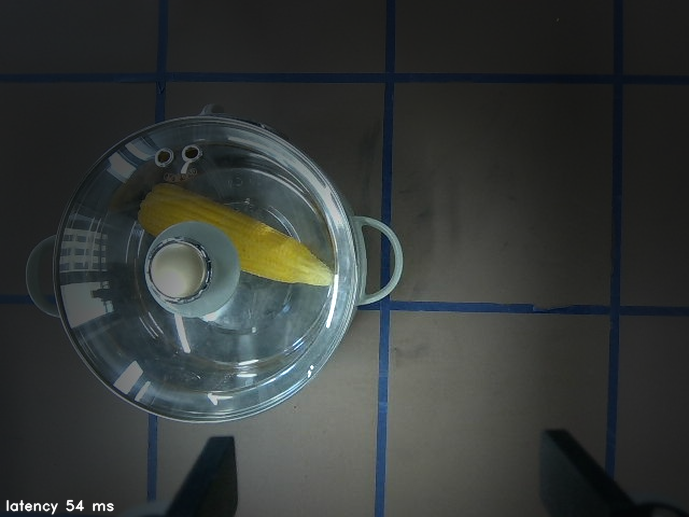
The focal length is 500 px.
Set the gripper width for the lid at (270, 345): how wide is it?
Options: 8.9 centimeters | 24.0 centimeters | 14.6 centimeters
24.0 centimeters
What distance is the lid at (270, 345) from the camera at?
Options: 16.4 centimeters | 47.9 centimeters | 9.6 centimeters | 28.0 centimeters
47.9 centimeters
